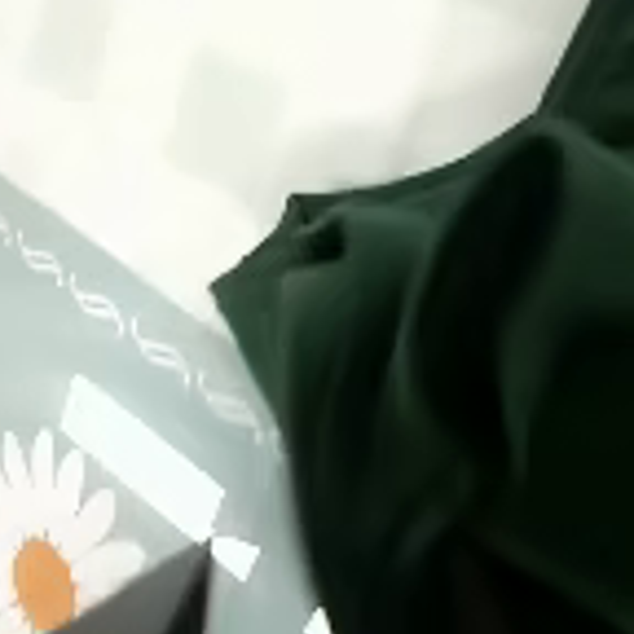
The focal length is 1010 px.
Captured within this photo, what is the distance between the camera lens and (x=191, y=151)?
334 millimetres

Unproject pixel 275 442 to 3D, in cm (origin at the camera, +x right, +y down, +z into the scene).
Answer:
(-1.3, 4.0, 32.0)

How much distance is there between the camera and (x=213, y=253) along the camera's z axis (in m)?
0.331

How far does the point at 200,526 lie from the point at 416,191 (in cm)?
14.6

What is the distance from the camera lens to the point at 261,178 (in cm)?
31.5

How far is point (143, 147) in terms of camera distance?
349 mm

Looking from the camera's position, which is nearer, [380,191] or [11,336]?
[380,191]

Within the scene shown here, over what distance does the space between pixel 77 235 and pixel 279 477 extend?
0.127 m

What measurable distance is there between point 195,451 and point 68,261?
93 millimetres

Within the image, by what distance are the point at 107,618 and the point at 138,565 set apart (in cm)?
23.1

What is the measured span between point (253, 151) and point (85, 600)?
19.4 centimetres

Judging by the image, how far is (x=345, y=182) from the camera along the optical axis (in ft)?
0.965

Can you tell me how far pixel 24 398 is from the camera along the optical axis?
0.408m

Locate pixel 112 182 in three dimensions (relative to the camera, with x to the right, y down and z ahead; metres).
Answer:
(-0.073, -0.048, 0.364)

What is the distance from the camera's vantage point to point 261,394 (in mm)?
319

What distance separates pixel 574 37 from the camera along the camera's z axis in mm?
246

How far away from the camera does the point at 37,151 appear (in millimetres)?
391

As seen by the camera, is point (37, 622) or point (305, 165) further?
point (37, 622)

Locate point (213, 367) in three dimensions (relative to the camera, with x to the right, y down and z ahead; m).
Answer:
(-0.035, 0.017, 0.337)

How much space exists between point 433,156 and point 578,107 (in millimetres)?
44
